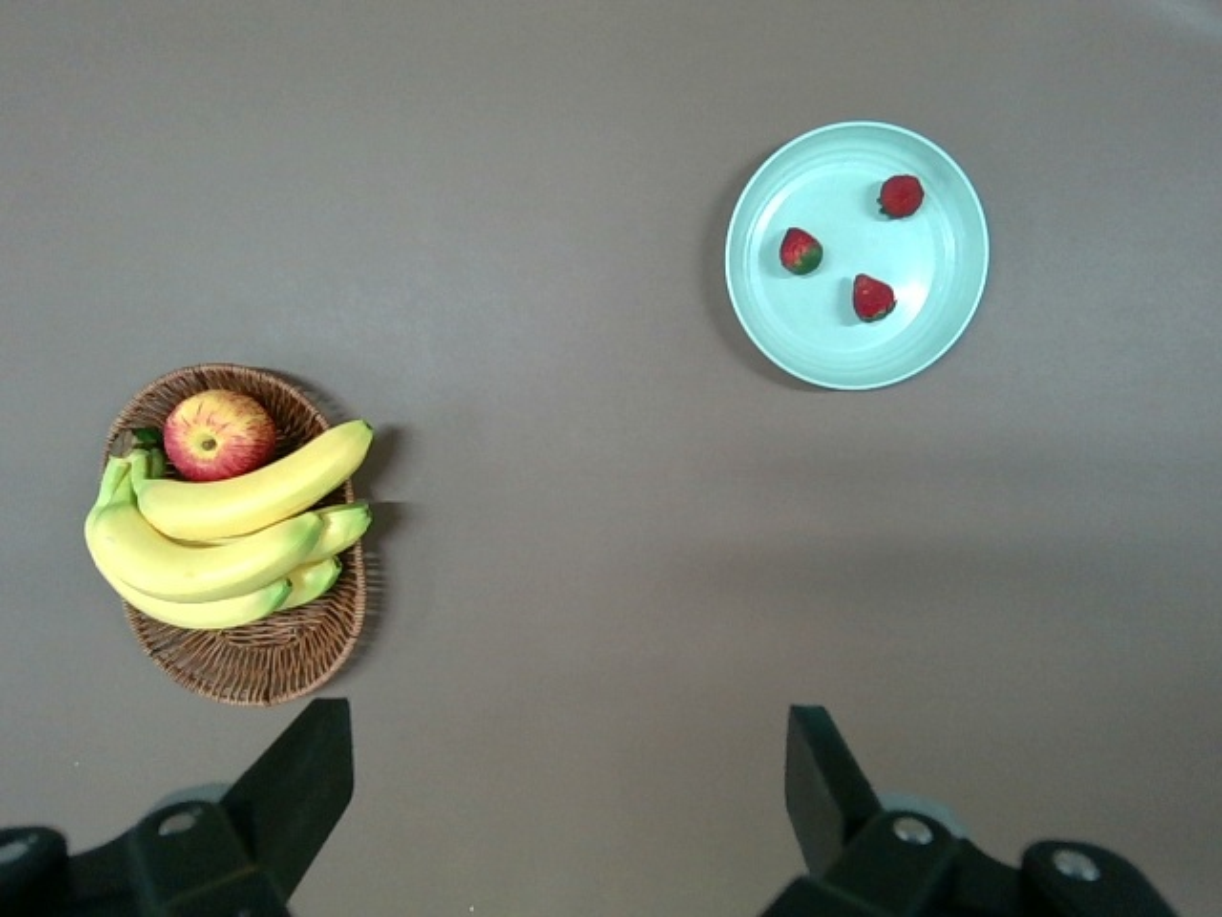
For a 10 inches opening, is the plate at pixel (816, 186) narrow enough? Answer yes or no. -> Yes
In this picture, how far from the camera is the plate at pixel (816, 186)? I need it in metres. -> 0.570 metres
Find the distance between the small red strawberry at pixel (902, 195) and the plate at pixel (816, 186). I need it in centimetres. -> 6.4 centimetres
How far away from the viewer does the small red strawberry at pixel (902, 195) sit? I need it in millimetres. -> 549 millimetres
